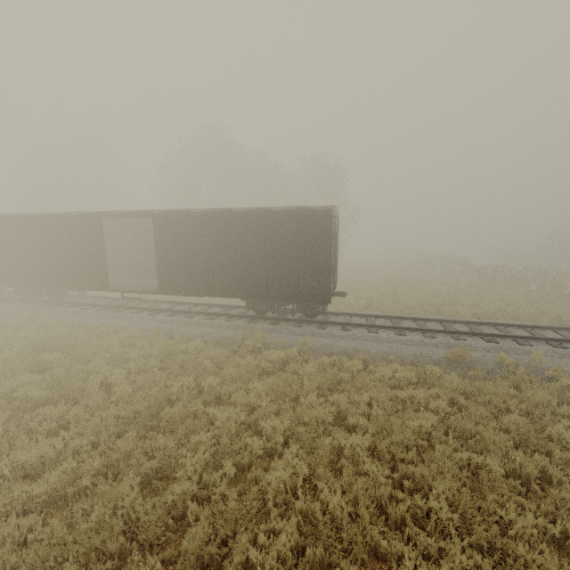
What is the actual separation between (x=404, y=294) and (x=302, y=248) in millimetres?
12344

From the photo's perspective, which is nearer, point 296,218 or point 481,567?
point 481,567

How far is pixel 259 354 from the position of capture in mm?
10102

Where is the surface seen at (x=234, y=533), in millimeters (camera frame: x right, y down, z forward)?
(-752, 3722, 4262)

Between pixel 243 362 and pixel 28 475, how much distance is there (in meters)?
5.39

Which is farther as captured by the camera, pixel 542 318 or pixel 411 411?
pixel 542 318

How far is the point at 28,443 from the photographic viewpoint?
602 cm

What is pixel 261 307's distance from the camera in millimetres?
12781

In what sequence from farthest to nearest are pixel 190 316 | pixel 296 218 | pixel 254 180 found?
pixel 254 180
pixel 190 316
pixel 296 218

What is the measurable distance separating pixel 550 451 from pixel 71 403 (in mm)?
10853

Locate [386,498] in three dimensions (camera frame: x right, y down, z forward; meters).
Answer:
(1.67, 3.52, 4.70)

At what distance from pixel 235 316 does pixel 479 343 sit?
982cm

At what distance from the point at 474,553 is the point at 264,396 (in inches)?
177

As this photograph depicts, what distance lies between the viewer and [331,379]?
8.35 m

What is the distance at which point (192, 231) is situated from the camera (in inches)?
482

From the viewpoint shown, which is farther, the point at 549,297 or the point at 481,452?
the point at 549,297

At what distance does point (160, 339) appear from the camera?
11133 millimetres

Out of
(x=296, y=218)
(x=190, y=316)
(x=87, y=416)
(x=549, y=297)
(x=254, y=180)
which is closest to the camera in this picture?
(x=87, y=416)

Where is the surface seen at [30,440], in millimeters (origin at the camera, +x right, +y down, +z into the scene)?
(-5175, 3163, 5801)

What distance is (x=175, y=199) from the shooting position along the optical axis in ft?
111

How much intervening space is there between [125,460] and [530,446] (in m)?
8.02

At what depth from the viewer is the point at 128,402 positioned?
7.01 metres
